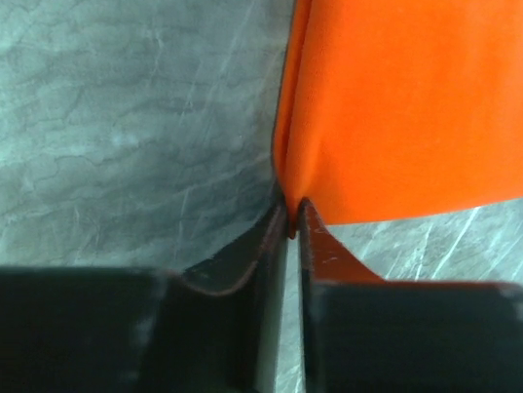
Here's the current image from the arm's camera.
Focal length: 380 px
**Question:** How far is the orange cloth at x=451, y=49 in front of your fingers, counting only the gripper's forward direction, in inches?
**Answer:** approximately 2.2 inches

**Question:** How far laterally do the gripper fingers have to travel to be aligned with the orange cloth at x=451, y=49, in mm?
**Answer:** 65 millimetres right

